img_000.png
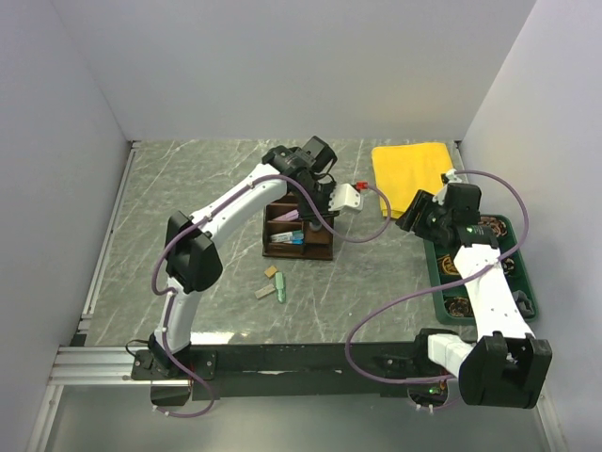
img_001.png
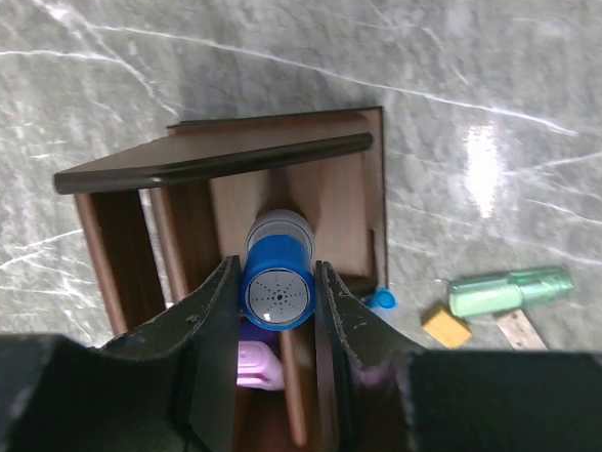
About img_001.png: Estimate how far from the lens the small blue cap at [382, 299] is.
20.5 cm
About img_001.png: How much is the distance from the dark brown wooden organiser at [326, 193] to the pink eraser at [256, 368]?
9.0 cm
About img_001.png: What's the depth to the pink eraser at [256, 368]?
18.4 cm
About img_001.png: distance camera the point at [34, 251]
34.1 cm
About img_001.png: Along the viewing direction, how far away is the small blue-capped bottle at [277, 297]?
13.4 cm
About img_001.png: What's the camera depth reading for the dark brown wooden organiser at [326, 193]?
20.1 cm
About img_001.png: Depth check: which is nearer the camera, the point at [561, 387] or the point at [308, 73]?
the point at [561, 387]
